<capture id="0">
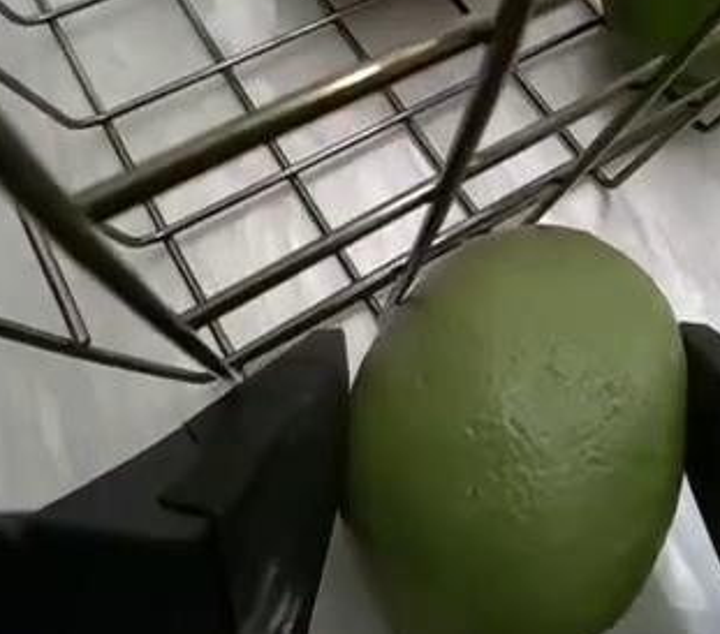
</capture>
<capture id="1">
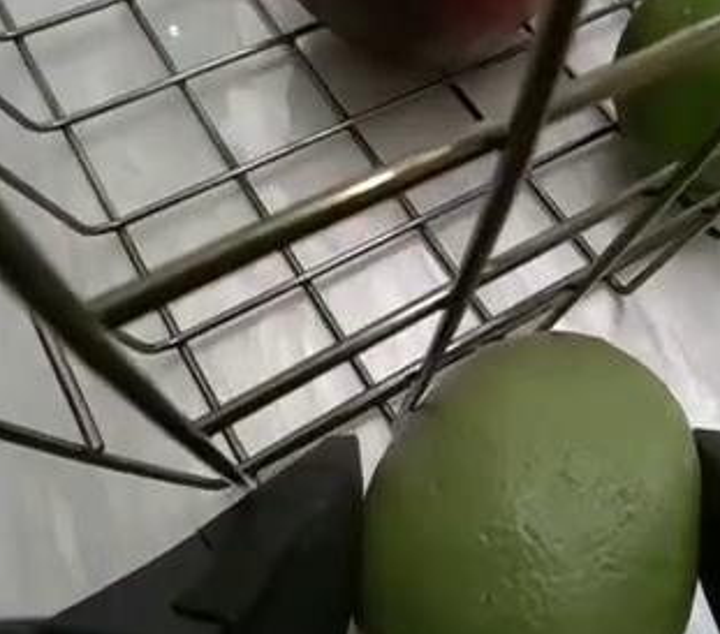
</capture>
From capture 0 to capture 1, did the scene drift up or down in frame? down
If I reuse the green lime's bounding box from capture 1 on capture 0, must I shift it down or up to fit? up
